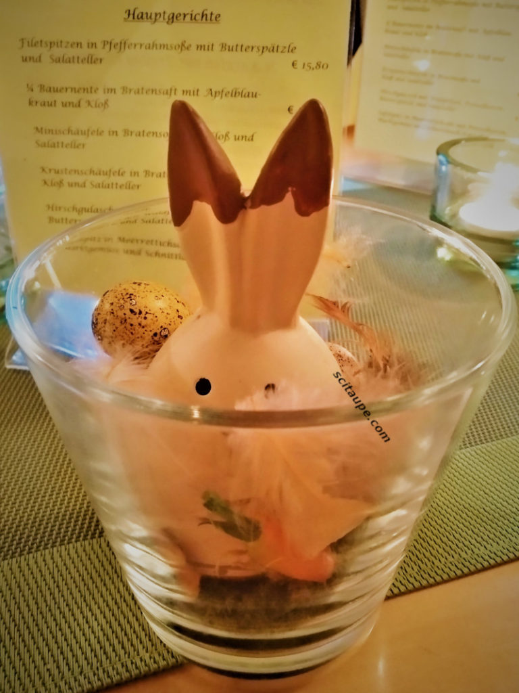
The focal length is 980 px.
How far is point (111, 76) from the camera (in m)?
0.356
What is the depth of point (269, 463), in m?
0.235
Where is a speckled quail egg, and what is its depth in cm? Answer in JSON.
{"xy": [137, 318], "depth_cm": 31.0}
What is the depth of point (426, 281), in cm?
36.1
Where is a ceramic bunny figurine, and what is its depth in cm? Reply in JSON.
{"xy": [242, 367], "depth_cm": 25.4}
